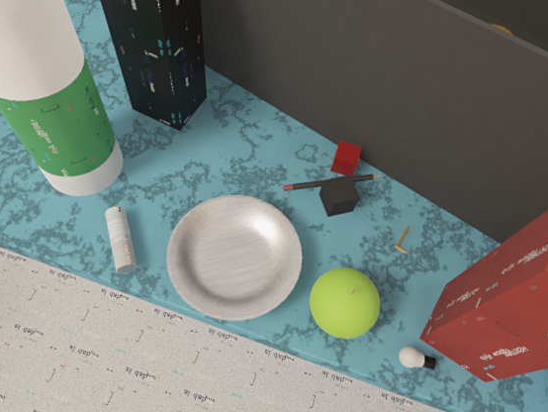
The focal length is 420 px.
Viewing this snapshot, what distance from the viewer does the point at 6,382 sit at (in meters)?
1.014

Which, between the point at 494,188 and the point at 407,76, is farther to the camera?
the point at 494,188

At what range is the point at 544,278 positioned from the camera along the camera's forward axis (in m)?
0.266

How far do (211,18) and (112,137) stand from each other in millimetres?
196

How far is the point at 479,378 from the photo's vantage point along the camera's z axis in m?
0.419

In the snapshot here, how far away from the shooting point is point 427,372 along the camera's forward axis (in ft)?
1.367

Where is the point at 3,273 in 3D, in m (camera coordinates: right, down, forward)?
(-0.746, 0.187, 1.141)

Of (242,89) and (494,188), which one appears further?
(242,89)

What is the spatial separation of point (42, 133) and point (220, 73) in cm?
27.6

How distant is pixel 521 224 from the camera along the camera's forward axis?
1.496 feet

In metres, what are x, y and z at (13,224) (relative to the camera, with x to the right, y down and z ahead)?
(-0.285, 0.020, 0.452)

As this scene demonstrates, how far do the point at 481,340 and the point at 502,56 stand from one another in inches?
9.32

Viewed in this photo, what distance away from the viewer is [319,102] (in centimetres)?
50.9

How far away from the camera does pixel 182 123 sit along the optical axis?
530mm

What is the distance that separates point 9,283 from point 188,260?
37.32 inches

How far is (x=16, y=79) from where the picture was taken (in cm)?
32.3

